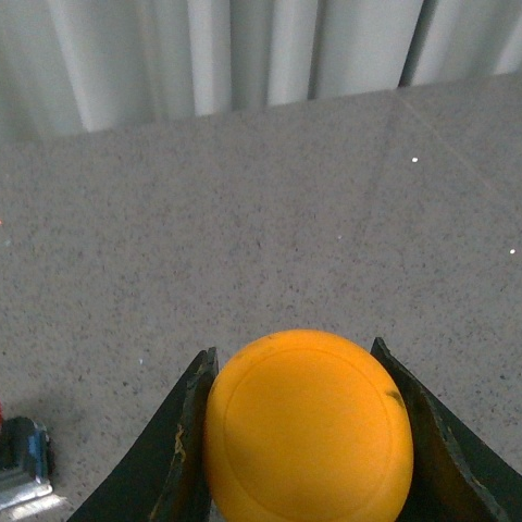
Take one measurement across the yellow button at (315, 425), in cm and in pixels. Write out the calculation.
Real size ≈ 3.5 cm
Endpoints: (206, 425), (409, 425)
Size in pixels = 409 - 206 = 203 px
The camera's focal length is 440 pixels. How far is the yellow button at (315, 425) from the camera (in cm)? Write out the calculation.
Depth = focal length · real size / size in pixels = 440 · 3.5 / 203 = 7.6 cm
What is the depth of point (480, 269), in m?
0.328
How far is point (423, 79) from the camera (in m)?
0.524
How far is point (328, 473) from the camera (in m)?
0.070
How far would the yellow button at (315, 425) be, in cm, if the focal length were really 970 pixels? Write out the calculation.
Depth = focal length · real size / size in pixels = 970 · 3.5 / 203 = 16.7 cm
